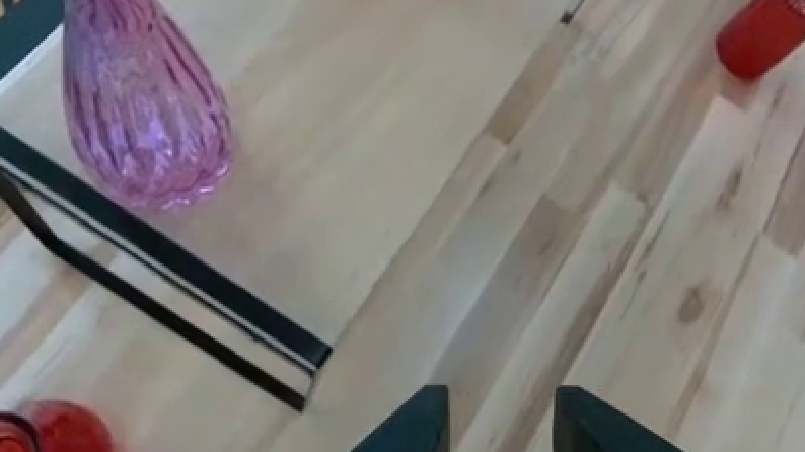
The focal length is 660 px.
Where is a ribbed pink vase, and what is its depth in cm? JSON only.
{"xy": [142, 92], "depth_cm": 25.0}
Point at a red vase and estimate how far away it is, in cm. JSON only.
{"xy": [791, 9], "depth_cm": 53.9}
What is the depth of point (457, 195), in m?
0.514
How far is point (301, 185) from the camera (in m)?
0.331
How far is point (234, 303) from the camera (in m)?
0.278
